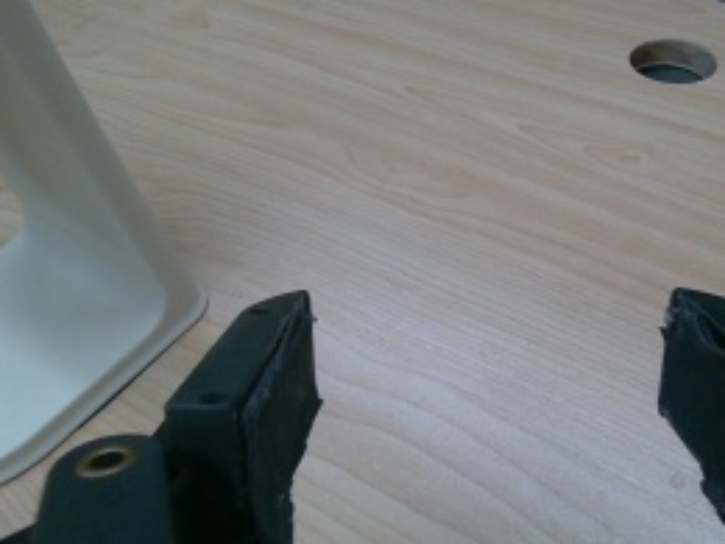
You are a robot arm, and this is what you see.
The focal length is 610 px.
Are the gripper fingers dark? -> Yes, they're black.
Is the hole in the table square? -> No, it's round.
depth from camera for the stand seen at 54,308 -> 26.2 cm
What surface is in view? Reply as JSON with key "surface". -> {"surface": "light wood-grain tabletop"}
